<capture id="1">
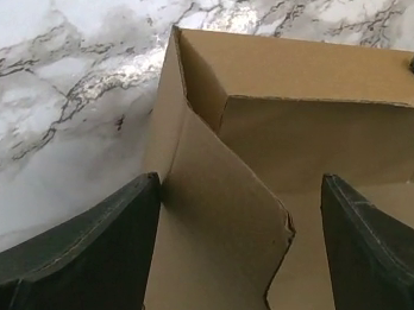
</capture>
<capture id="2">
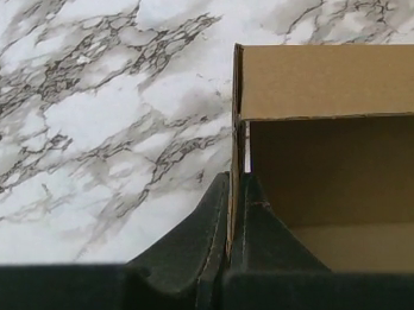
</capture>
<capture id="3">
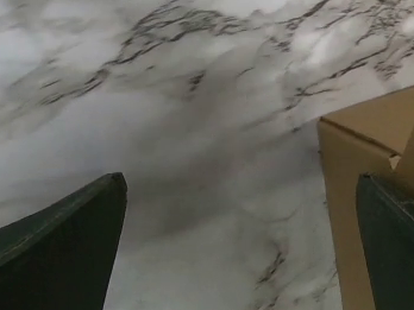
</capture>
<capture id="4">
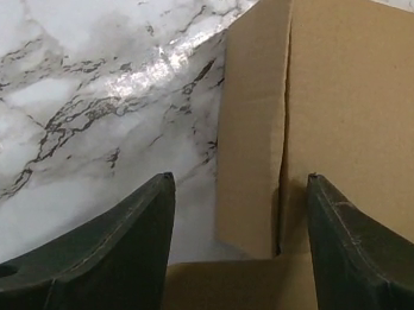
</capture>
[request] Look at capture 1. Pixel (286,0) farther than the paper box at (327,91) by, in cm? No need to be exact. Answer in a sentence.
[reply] Relative to the camera, pixel (286,0) is deeper than the paper box at (327,91) by 11 cm.
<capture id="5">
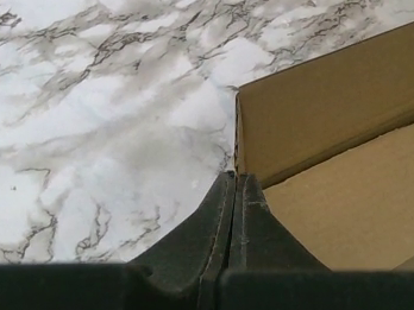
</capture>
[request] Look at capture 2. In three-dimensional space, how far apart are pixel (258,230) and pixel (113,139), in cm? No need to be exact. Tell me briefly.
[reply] The Euclidean distance from pixel (258,230) to pixel (113,139) measures 19 cm.
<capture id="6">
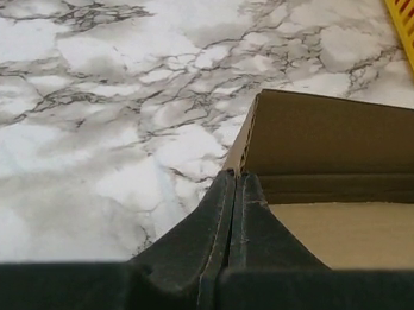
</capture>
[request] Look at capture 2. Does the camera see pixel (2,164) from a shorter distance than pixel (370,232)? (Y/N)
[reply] N
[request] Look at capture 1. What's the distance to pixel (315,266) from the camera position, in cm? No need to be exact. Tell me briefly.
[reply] The distance from the camera to pixel (315,266) is 26 cm.
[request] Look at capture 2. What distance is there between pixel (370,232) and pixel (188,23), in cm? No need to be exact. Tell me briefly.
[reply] The distance of pixel (370,232) from pixel (188,23) is about 18 cm.
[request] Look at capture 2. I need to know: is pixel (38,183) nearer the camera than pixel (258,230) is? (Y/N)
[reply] N
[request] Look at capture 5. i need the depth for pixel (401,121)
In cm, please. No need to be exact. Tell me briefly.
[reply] Along the camera's viewing axis, pixel (401,121) is 19 cm out.
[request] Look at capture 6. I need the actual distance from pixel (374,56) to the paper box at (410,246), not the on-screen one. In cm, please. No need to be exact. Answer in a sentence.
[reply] The vector from pixel (374,56) to the paper box at (410,246) has a length of 25 cm.
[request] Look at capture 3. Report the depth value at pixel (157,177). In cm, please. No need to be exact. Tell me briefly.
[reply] Pixel (157,177) has a depth from the camera of 16 cm.
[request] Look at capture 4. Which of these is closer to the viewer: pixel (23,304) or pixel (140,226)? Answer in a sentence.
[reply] Looking at pixel (23,304) and pixel (140,226), what sits nearer the lens is pixel (23,304).
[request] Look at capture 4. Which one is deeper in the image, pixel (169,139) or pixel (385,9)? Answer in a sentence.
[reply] Of the pair pixel (385,9) and pixel (169,139), the one farther out is pixel (169,139).
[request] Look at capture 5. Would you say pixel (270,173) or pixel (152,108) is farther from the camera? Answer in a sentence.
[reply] Between pixel (270,173) and pixel (152,108), the object deeper in the scene is pixel (152,108).
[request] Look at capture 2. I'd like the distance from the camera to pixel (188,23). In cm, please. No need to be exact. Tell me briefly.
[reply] Looking through the camera, pixel (188,23) is about 31 cm away.
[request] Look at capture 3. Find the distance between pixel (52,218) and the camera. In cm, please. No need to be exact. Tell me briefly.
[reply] The distance from the camera to pixel (52,218) is 11 cm.
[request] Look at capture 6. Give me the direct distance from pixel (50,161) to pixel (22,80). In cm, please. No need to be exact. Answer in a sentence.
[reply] Measured in 3D, the distance from pixel (50,161) to pixel (22,80) is 6 cm.
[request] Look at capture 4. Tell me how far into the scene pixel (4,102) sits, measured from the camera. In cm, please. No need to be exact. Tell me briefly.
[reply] The scene depth at pixel (4,102) is 17 cm.
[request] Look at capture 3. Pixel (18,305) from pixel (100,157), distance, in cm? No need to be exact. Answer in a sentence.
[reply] Taking depth into account, pixel (18,305) and pixel (100,157) are 7 cm apart.
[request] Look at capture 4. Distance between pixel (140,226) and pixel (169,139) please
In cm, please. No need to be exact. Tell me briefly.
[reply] Pixel (140,226) and pixel (169,139) are 9 cm apart.
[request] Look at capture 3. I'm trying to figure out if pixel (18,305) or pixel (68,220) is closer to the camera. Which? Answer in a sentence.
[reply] In the depth comparison of pixel (18,305) and pixel (68,220), the closer one is pixel (18,305).
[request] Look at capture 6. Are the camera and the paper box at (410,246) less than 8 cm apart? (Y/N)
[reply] N
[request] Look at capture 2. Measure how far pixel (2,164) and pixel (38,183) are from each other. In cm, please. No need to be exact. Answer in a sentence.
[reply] In the real scene, pixel (2,164) and pixel (38,183) are separated by 3 cm, point to point.
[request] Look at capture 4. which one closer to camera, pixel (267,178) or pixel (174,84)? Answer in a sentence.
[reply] Comparing how far pixel (267,178) and pixel (174,84) are from the camera, the nearer is pixel (267,178).
